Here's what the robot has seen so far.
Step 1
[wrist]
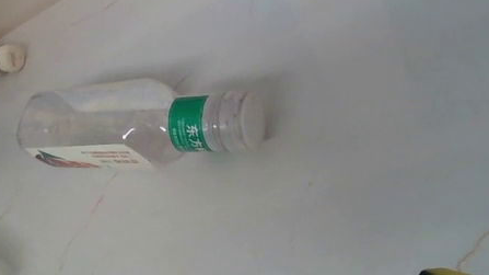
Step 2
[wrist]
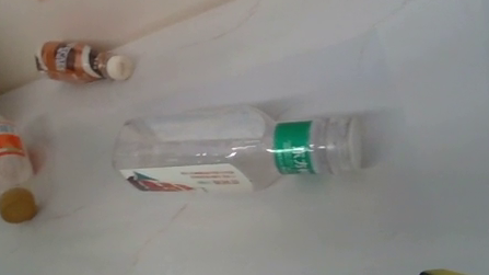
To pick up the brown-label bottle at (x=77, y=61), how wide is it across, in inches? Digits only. 2.2
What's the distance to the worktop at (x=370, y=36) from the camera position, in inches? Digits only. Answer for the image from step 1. 11.8
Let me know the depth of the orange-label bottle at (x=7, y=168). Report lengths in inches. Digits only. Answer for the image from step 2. 20.6
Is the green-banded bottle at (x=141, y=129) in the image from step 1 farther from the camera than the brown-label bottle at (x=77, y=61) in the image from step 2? no
